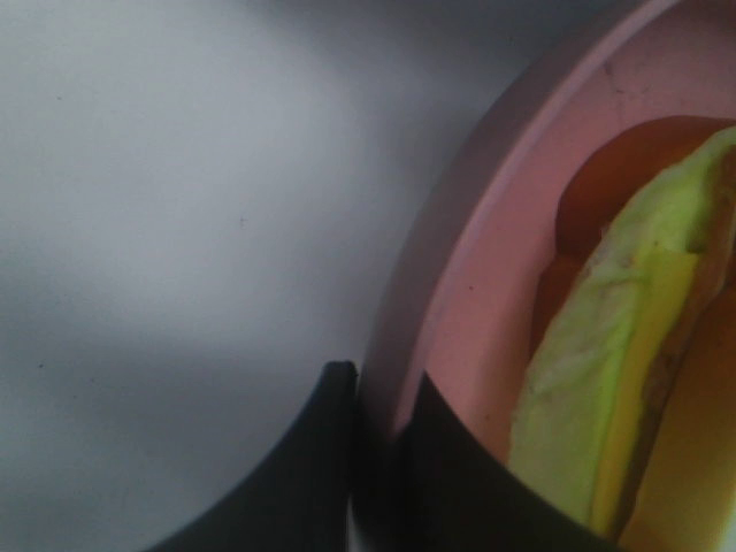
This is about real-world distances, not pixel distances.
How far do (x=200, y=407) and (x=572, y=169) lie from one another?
168 mm

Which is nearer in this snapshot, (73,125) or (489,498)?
(489,498)

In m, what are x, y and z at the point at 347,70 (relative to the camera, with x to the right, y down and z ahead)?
(-0.008, -0.073, 0.228)

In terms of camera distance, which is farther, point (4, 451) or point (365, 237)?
point (365, 237)

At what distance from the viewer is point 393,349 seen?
9.2 cm

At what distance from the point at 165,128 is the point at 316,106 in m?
0.058

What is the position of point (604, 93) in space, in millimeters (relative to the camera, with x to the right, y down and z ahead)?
(52, -35, 127)

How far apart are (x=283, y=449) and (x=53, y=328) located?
147 mm

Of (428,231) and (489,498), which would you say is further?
(428,231)

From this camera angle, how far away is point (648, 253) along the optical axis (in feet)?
0.391

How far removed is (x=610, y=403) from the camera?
0.117 meters

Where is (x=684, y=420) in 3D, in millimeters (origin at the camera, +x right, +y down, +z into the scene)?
(64, 33, 116)

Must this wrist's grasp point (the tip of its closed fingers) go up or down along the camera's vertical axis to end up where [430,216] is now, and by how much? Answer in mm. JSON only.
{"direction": "up", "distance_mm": 38}

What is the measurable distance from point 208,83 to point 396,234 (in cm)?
10.0

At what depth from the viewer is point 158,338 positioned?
21.4cm

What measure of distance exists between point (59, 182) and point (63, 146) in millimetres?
12

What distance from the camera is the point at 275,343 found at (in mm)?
237

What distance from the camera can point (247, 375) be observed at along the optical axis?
235 mm

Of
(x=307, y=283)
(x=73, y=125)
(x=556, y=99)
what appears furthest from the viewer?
(x=307, y=283)

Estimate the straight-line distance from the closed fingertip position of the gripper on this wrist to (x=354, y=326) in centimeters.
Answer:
13.4

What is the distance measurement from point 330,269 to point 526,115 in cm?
15.9

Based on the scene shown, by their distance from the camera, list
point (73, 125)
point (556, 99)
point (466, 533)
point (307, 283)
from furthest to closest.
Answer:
point (307, 283) > point (73, 125) > point (556, 99) > point (466, 533)

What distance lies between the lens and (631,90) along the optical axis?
13.0cm

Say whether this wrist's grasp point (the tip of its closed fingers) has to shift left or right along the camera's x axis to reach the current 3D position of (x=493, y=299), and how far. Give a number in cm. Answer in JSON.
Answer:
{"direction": "right", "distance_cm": 2.8}

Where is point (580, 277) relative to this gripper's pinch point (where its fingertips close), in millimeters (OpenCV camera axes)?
(45, -26, 4)

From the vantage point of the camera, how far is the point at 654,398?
120 millimetres

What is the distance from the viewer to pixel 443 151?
10.13 inches
